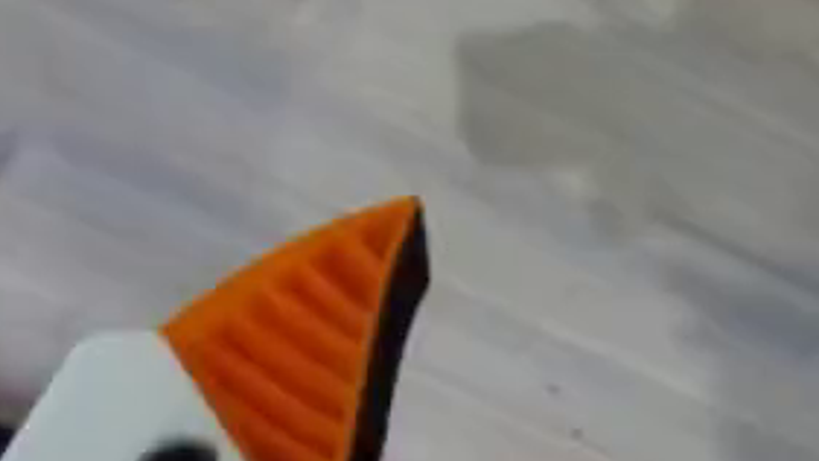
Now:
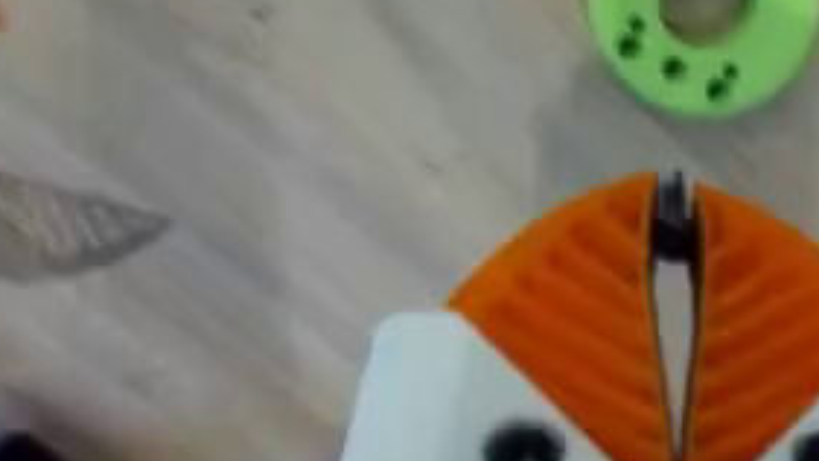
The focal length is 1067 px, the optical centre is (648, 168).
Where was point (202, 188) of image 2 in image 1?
[37, 86]
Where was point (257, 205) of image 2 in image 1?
[106, 91]
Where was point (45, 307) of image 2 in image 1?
out of view
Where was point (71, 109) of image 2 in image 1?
out of view
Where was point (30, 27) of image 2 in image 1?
out of view
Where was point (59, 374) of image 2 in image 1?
out of view
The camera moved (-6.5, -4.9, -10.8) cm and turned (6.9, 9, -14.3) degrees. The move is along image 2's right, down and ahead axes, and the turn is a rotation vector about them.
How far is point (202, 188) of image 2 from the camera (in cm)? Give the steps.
Match in image 1: (37, 86)
Lens distortion: small
Corrected for the turn = (37, 86) rotated by (-6.9, -9, 14.3) degrees = (-171, 27)
Parallax in x = -171 - 202 = -373 px
Pixels from centre = -171 - 648 = -819 px
Depth = (focal length * move right - pixels from centre * move ahead) / parallax = (1067 * (-6.5) - (-819) * (-10.8)) / (-373) = (-6935.5 - 8845.2) / (-373) = -15780.7 / (-373) = 42.3 cm
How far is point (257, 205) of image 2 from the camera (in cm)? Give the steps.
Match in image 1: (106, 91)
Lens distortion: small
Corrected for the turn = (106, 91) rotated by (-6.9, -9, 14.3) degrees = (-93, 52)
Parallax in x = -93 - 257 = -350 px
Pixels from centre = -93 - 648 = -741 px
Depth = (focal length * move right - pixels from centre * move ahead) / parallax = (1067 * (-6.5) - (-741) * (-10.8)) / (-350) = (-6935.5 - 8002.8) / (-350) = -14938.3 / (-350) = 42.7 cm
